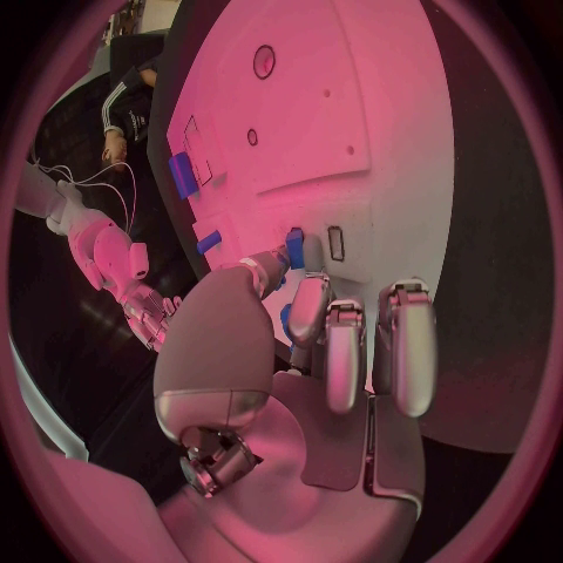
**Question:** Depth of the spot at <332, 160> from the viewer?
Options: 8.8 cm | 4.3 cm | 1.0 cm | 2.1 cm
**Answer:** 8.8 cm

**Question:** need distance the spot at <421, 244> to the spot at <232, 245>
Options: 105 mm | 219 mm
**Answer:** 219 mm

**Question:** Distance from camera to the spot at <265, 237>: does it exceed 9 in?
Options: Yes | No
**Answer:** No

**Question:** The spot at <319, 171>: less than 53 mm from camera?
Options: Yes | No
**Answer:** No

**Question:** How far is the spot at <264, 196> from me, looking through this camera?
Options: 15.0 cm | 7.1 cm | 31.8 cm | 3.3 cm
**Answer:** 15.0 cm

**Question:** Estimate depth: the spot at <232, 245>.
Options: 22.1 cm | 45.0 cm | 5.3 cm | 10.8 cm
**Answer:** 22.1 cm

